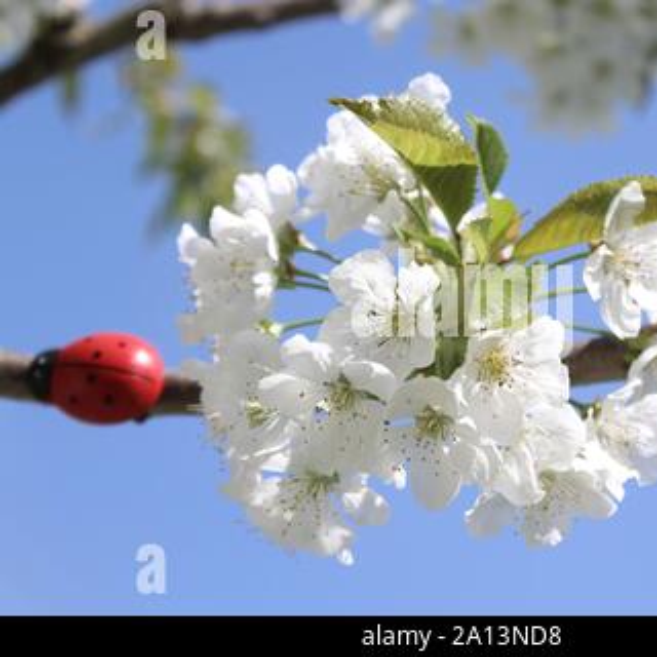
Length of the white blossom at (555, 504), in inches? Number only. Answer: 1.3
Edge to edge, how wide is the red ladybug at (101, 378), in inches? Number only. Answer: 0.9
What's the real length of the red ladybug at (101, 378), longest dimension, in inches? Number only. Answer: 1.3
